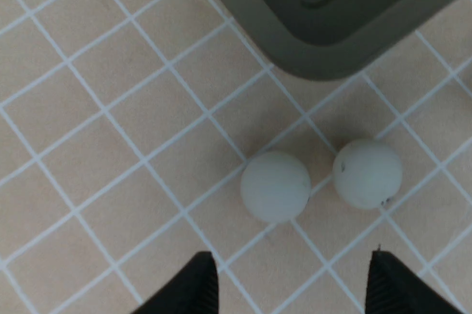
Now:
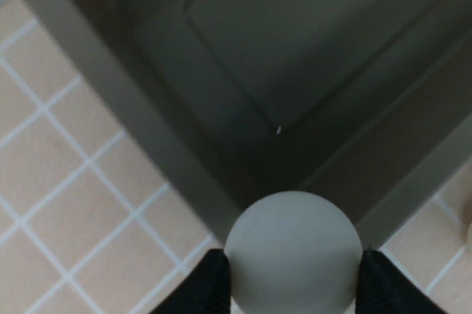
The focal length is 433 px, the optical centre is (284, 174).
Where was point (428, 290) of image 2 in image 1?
[445, 164]
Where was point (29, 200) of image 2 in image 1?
[75, 45]
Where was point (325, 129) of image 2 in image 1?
[352, 7]
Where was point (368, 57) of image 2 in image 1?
out of view
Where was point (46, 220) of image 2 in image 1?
[89, 63]
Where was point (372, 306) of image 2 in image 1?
on the gripper
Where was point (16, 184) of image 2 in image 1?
[66, 30]
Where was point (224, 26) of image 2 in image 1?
out of view
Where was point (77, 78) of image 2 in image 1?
out of view
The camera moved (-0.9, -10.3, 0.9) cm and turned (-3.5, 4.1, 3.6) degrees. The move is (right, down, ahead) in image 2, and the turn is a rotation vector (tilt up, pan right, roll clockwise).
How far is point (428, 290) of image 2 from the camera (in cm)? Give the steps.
In image 1: (445, 164)
Lens distortion: small
Without the rotation = (445, 164) rotated by (3.5, -4.1, -3.6) degrees = (409, 129)
Disparity in y = 129 − 290 = -161 px
Pixels from centre = 129 − 174 = -45 px
Depth = (focal length × move down − pixels from centre × move ahead) ÷ disparity = (433 × (-10.3) − (-45) × 0.9) ÷ (-161) = (-4459.9 − (-40.5)) ÷ (-161) = -4419.4 ÷ (-161) = 27.4 cm
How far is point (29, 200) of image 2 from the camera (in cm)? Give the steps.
In image 1: (75, 45)
Lens distortion: small
Without the rotation = (75, 45) rotated by (3.5, -4.1, -3.6) degrees = (21, 25)
Disparity in y = 25 − 200 = -175 px
Pixels from centre = 25 − 174 = -149 px
Depth = (focal length × move down − pixels from centre × move ahead) ÷ disparity = (433 × (-10.3) − (-149) × 0.9) ÷ (-175) = (-4459.9 − (-134.1)) ÷ (-175) = -4325.8 ÷ (-175) = 24.7 cm
